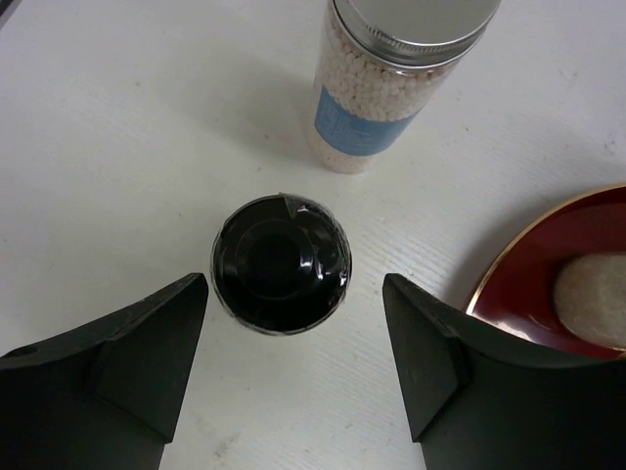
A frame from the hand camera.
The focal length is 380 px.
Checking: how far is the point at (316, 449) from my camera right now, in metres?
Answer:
0.25 m.
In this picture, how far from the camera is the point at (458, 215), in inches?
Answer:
11 in.
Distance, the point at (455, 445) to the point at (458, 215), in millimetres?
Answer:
215 mm.
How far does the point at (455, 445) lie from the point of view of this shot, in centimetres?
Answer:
8 cm.
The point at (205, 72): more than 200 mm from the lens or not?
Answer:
Yes.
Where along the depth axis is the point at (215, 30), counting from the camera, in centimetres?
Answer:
27 cm.
